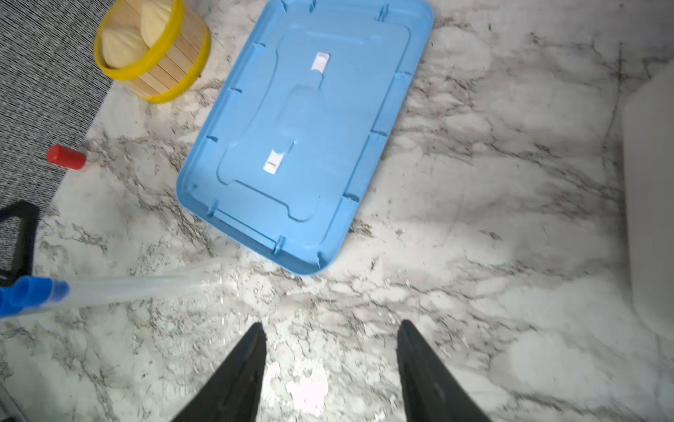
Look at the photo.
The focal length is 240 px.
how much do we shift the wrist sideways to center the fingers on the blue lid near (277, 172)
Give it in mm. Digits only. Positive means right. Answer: -58
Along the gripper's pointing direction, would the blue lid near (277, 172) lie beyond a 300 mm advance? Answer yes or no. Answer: No
